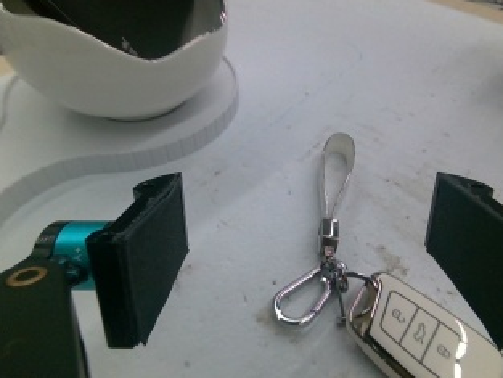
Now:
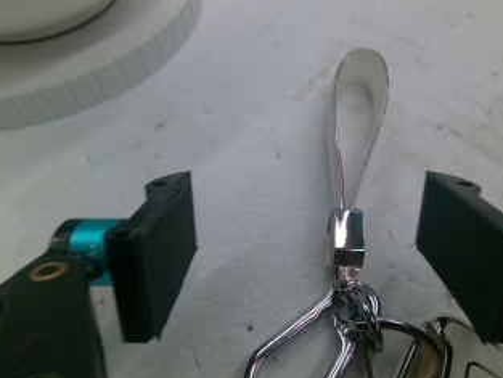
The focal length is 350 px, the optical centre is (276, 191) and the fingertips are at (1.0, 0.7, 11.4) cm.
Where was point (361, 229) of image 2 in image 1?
[337, 230]
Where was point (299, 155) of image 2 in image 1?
[302, 193]
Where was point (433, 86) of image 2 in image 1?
[384, 156]
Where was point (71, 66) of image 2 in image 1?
[166, 135]
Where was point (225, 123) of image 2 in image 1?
[257, 173]
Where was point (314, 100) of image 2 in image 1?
[311, 161]
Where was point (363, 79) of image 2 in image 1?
[341, 150]
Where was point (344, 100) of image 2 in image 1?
[329, 162]
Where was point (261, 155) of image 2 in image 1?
[279, 192]
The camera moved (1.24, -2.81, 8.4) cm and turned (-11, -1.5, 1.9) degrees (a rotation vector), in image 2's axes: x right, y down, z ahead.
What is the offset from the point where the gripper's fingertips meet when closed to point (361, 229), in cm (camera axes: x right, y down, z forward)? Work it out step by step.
Same point in image 1: (337, 230)
Lens distortion: small
With the camera's turn undone = (337, 230) rotated by (11, 1.5, -1.9) degrees = (347, 160)
Disparity in y = 160 - 229 = -69 px
Pixels from centre = 160 - 191 = -31 px
Depth = (focal length × move down - pixels from centre × move ahead) / disparity = (350 × (-2.81) - (-31) × 8.4) / (-69) = (-983.5 - (-260.4)) / (-69) = -723.1 / (-69) = 10.5 cm
Right of the camera = (x - centre x) × depth / focal length = (361 - 276) × 10.5 / 350 = 2.5 cm
Down from the camera = (y - centre y) × depth / focal length = (229 - 191) × 10.5 / 350 = 1.1 cm
From the fingertips = (right, down, depth) - fingertips = (2.5, 1.1, 10.5) - (1.0, 0.7, 11.4) = (1.5, 0.4, -0.9) cm
Between the fingers? yes
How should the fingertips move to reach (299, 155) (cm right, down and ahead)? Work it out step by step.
Same point in image 1: (302, 193)
Lens distortion: small
With the camera's turn undone = (302, 193) rotated by (11, 1.5, -1.9) degrees = (311, 124)
Disparity in y = 124 - 155 = -31 px
Pixels from centre = 124 - 191 = -67 px
Depth = (focal length × move down - pixels from centre × move ahead) / disparity = (350 × (-2.81) - (-67) × 8.4) / (-31) = (-983.5 - (-562.8)) / (-31) = -420.7 / (-31) = 13.6 cm
Right of the camera = (x - centre x) × depth / focal length = (299 - 276) × 13.6 / 350 = 0.9 cm
Down from the camera = (y - centre y) × depth / focal length = (155 - 191) × 13.6 / 350 = -1.4 cm
From the fingertips = (right, down, depth) - fingertips = (0.9, -1.4, 13.6) - (1.0, 0.7, 11.4) = (-0.1, -2.1, 2.2) cm
Between the fingers? no
